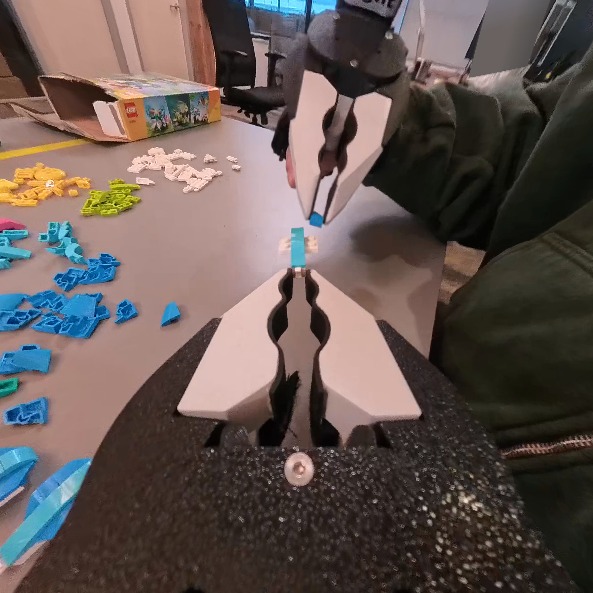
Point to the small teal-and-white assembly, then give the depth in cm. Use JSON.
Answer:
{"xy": [297, 247], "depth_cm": 14.3}

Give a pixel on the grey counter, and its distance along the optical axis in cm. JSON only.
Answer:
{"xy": [205, 244], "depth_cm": 26.9}

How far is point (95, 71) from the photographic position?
308.9 cm

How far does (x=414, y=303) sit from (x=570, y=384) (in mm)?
121

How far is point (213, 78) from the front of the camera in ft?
9.760

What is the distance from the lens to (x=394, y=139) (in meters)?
0.254

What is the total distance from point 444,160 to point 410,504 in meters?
0.311

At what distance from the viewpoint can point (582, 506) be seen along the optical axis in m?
0.123

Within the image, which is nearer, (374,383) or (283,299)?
(374,383)

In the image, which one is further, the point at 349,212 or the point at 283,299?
the point at 349,212

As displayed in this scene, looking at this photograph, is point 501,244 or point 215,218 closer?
point 501,244

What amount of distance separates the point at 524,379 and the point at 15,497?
0.939ft

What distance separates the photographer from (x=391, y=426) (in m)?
0.061

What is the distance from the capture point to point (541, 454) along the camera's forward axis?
0.140m

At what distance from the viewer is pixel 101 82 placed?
0.443m

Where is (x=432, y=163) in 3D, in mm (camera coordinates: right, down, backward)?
(146, -142, -267)

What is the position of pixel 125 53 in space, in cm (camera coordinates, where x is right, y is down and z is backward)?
(-219.2, -311.6, -319.6)

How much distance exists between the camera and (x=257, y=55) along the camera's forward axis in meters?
3.588

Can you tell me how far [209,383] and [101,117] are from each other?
549 millimetres
